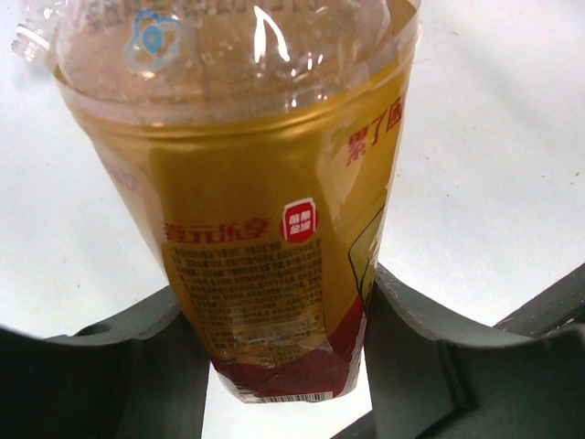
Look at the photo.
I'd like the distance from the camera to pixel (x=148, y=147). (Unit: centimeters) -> 5.5 cm from the camera.
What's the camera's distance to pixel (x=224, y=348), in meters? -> Roughly 0.097 m from the viewpoint.
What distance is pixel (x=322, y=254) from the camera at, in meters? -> 0.079 m or so.
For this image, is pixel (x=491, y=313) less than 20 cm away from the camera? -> no
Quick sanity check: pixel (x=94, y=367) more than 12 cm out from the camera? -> no
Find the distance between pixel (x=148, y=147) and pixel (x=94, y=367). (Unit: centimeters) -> Around 3.4 cm, point to point.
